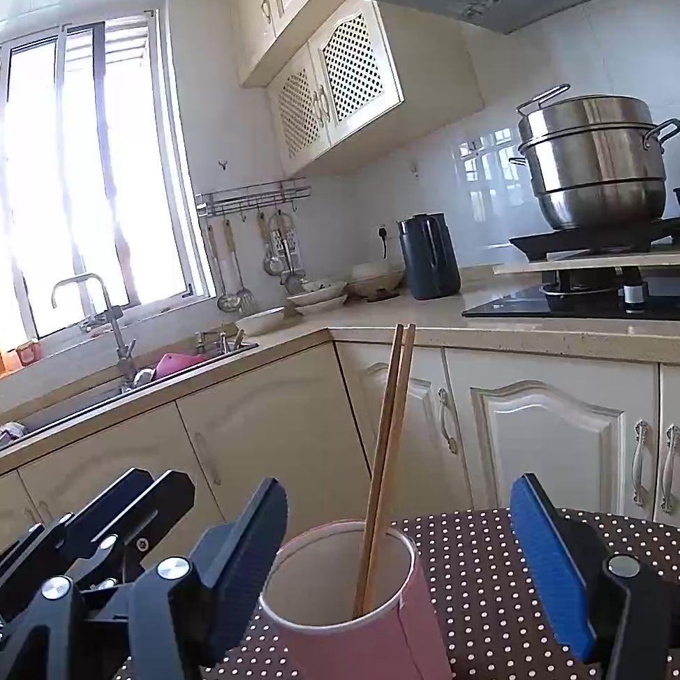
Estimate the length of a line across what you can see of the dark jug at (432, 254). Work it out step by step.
True size ≈ 13.8 cm
Opposite edges: (404, 260), (453, 251)
Apparent size = √((453 − 404)² + (260 − 251)²) = 50 px
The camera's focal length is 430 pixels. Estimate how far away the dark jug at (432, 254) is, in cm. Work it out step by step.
Distance = focal length × true size / apparent size = 430 × 13.8 / 50 = 118.7 cm
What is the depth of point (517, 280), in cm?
116.0
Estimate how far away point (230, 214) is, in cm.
144.4
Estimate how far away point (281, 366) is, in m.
1.04
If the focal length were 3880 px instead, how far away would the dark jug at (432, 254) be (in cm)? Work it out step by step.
Distance = focal length × true size / apparent size = 3880 × 13.8 / 50 = 1070.9 cm
